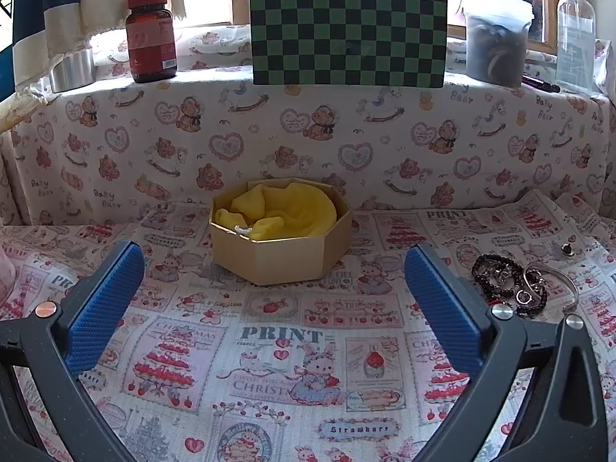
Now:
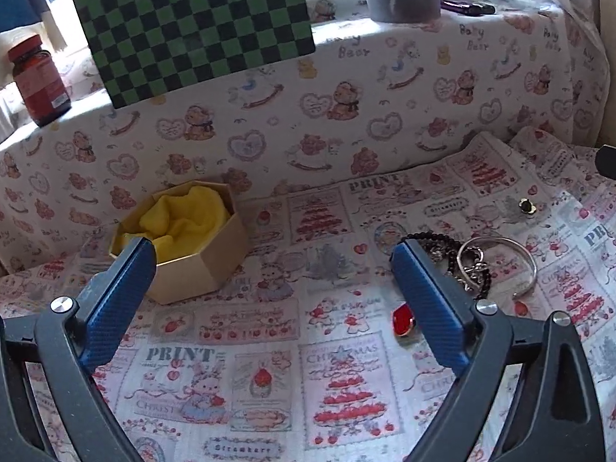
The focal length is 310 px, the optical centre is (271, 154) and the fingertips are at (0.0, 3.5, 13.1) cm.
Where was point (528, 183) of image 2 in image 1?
[568, 233]
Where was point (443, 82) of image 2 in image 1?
[516, 140]
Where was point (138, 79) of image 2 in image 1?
[291, 64]
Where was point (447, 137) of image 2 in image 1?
[507, 188]
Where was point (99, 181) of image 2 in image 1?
[192, 154]
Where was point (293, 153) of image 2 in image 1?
[391, 173]
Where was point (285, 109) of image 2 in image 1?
[398, 131]
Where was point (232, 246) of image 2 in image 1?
[341, 240]
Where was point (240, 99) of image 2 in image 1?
[366, 112]
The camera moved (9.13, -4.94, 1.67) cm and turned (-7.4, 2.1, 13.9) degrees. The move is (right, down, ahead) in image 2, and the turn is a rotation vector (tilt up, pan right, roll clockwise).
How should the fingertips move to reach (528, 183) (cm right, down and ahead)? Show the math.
Match in image 1: (568, 233)
Lens distortion: too large to triangulate
Depth ≈ 21.4 cm
Right of the camera ≈ 23.9 cm
Down from the camera ≈ 2.8 cm
Offset = (right, down, depth) − fingertips = (23.9, 2.8, 21.4) − (0.0, 3.5, 13.1) = (23.9, -0.7, 8.3) cm
Is that point where the fingertips would close? no
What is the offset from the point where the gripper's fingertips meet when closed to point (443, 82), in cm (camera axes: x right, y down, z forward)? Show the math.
Match in image 1: (516, 140)
Lens distortion: too large to triangulate
Depth ≈ 26.4 cm
Right of the camera ≈ 16.8 cm
Down from the camera ≈ -7.0 cm
Offset = (right, down, depth) − fingertips = (16.8, -7.0, 26.4) − (0.0, 3.5, 13.1) = (16.8, -10.5, 13.3) cm
Is that point where the fingertips would close? no
